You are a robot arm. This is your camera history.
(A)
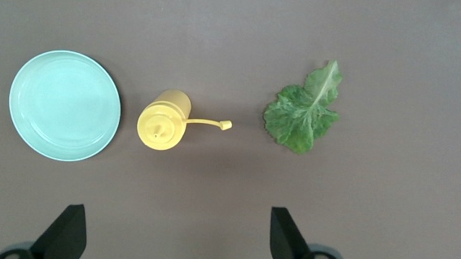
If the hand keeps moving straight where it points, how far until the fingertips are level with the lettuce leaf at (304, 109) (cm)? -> Around 38.8 cm.
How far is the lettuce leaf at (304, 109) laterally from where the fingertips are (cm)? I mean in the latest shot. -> Right 19.3 cm.
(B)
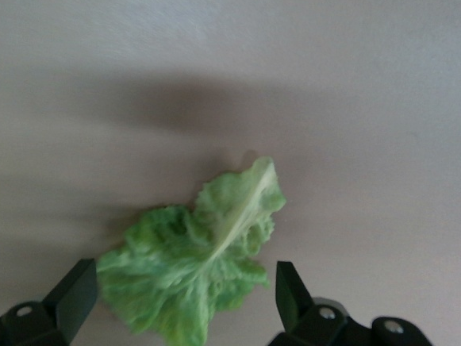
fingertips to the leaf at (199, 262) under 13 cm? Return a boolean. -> True
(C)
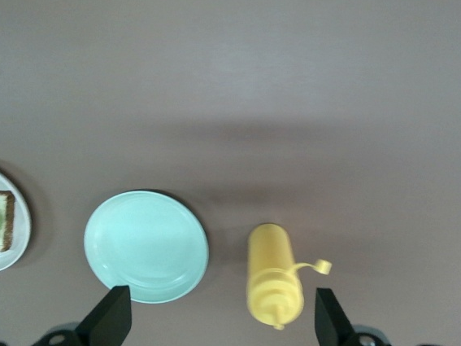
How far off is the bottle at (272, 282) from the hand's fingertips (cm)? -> Around 20.1 cm.
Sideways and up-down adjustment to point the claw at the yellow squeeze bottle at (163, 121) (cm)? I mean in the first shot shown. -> Left 3.5 cm, then up 0.5 cm.
